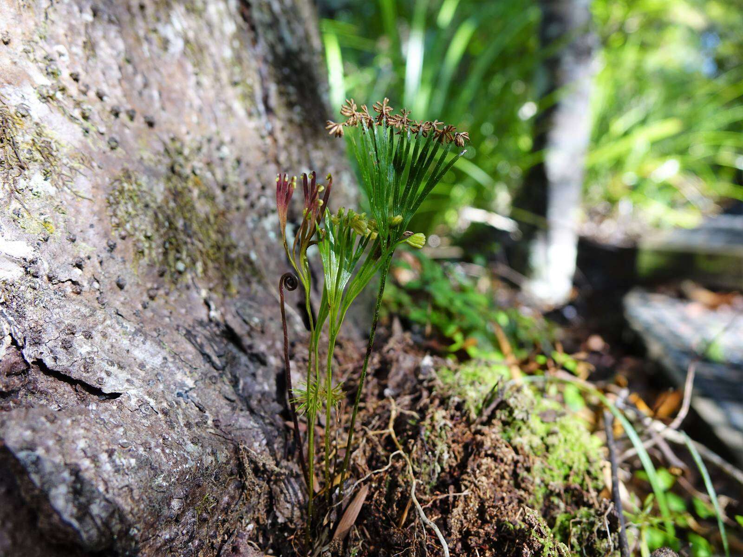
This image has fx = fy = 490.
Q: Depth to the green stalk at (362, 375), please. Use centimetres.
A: 16.7 centimetres
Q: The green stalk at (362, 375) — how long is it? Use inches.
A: 3.2 inches
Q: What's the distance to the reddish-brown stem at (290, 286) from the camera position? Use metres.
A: 0.173 metres
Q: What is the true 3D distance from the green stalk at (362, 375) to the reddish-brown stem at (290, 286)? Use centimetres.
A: 4.0 centimetres
